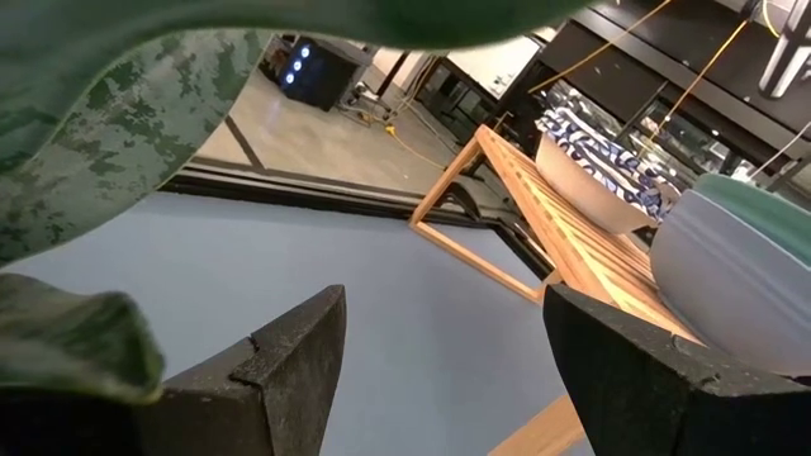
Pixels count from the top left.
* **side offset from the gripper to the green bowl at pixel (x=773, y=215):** right: 19.9 cm
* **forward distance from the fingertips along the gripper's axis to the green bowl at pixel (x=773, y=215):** 12.7 cm
